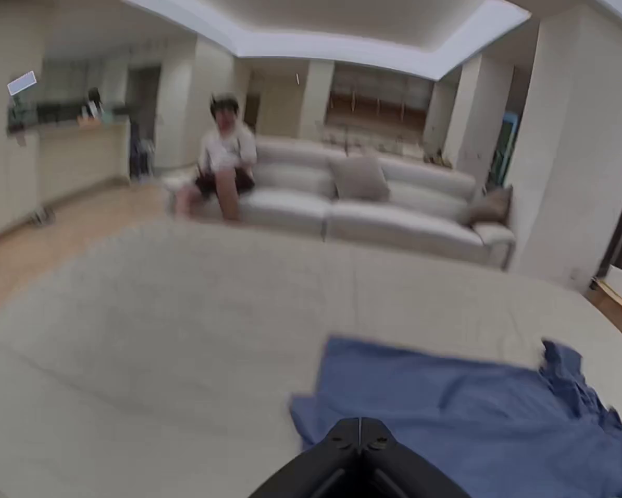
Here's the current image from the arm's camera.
Can you tell how far the spot at (564, 260) is from the camera?
[A] 447 centimeters
[B] 98 centimeters
[C] 163 centimeters
[D] 270 centimeters
C
What depth would a depth sensor at the camera report for the spot at (217, 104)?
[A] 143 centimeters
[B] 208 centimeters
B
i need the depth for the spot at (216, 367)
[A] 28 centimeters
[B] 76 centimeters
[C] 124 centimeters
[D] 47 centimeters
D
Ranking the spot at (314, 93) and the spot at (548, 466) by distance from the camera, which comes out farther?
[A] the spot at (548, 466)
[B] the spot at (314, 93)
B
Which lies at the greater depth: the spot at (464, 90) or the spot at (501, 62)?
[A] the spot at (501, 62)
[B] the spot at (464, 90)
B
how far is it the spot at (464, 90) to the spot at (548, 466)
[A] 236 centimeters
[B] 443 centimeters
B
The spot at (314, 93) is how far from the spot at (501, 62)?
[A] 555 centimeters
[B] 352 centimeters
[C] 223 centimeters
B
Based on this photo, what's the distance between the spot at (564, 260) and the spot at (217, 104)?
[A] 559 centimeters
[B] 287 centimeters
[C] 1089 centimeters
B
